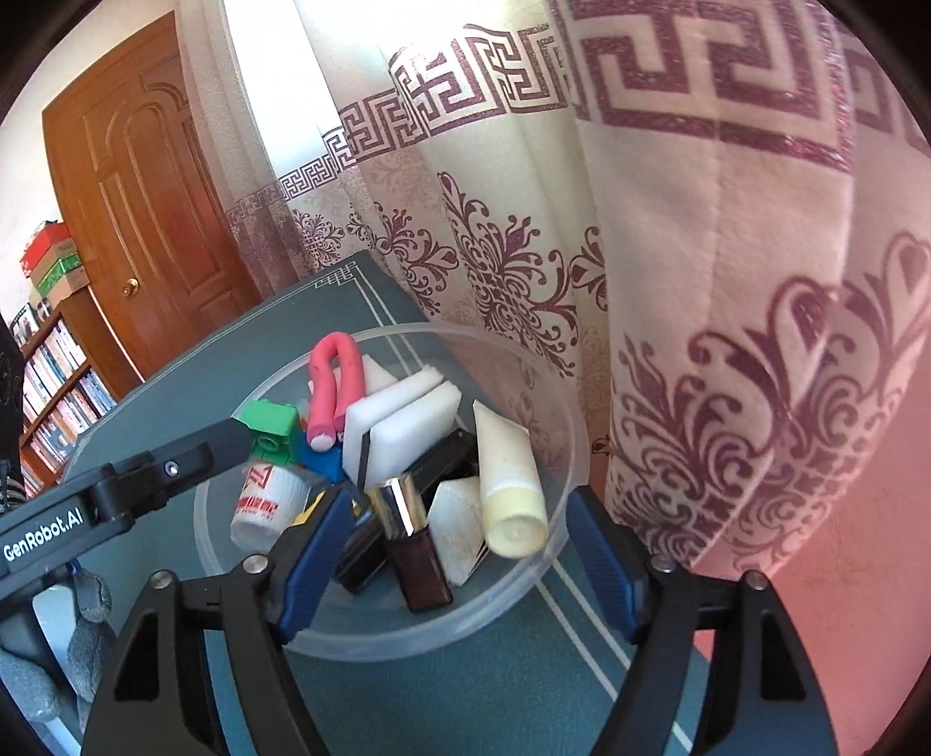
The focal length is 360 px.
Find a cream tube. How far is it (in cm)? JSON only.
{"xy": [508, 483], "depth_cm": 12.8}
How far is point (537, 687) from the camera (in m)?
0.108
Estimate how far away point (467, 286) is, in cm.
27.6
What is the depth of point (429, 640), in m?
0.104
